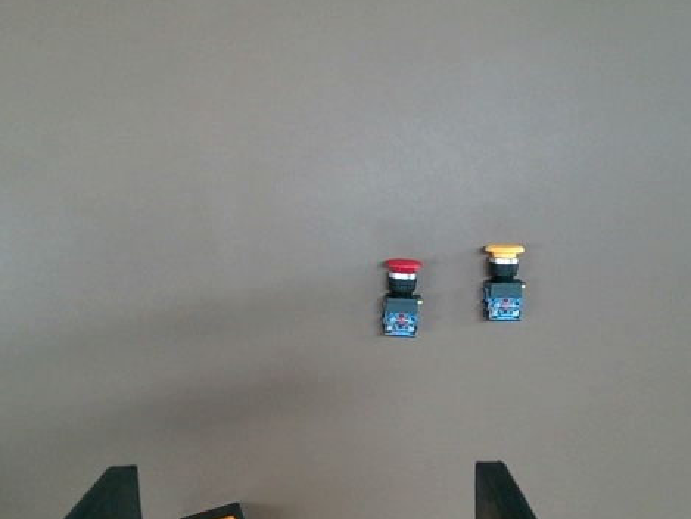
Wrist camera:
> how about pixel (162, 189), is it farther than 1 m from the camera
nope
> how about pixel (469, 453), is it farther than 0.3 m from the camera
yep
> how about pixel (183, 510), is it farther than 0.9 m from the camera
nope
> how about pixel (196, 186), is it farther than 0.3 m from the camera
yep
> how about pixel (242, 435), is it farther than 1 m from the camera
nope
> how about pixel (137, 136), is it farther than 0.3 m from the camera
yep
